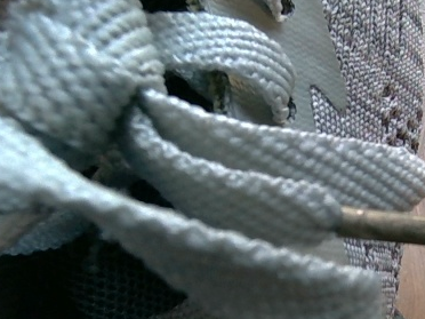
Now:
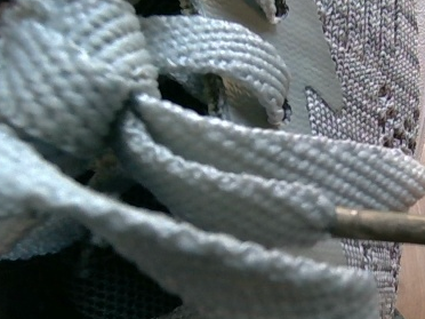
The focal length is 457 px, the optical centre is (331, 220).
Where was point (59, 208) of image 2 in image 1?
moved
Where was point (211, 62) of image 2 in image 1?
moved
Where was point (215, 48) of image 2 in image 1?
moved
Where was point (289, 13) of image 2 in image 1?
moved
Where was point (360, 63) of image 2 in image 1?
moved
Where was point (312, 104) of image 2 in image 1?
moved
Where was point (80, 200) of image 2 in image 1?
moved
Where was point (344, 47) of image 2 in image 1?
moved
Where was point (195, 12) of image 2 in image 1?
moved
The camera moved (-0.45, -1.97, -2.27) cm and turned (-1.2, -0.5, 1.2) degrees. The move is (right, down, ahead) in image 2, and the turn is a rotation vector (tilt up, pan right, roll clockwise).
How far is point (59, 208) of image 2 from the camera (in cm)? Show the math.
Same point in image 1: it moved, so can't triangulate
Depth by eye ≈ 6.5 cm
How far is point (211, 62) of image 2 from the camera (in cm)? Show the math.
Same point in image 1: it moved, so can't triangulate
Depth by eye ≈ 7.1 cm
